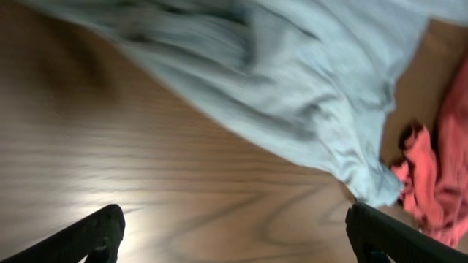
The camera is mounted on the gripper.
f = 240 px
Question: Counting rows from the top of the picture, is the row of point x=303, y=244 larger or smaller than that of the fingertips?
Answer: Larger.

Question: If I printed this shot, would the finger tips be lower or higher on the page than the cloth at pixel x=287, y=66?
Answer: Lower.

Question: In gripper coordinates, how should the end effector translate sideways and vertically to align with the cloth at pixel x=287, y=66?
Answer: Right by 4.4 cm / up by 3.3 cm.

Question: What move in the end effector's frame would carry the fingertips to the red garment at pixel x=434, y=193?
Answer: Right by 31.6 cm / down by 17.9 cm / forward by 22.3 cm.

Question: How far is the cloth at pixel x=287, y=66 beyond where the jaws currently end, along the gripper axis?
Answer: 13.8 cm.

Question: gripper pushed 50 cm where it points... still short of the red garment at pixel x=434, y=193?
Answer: Nope.

